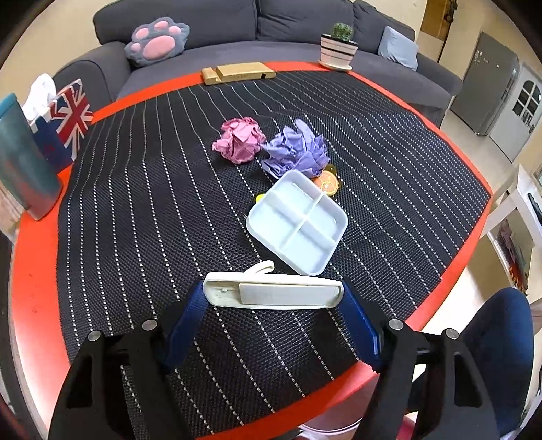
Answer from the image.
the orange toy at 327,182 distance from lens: 0.165 m
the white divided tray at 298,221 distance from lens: 0.136 m
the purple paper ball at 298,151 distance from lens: 0.154 m
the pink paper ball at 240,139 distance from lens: 0.157 m
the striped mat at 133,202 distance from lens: 0.155 m
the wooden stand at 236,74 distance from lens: 0.301 m
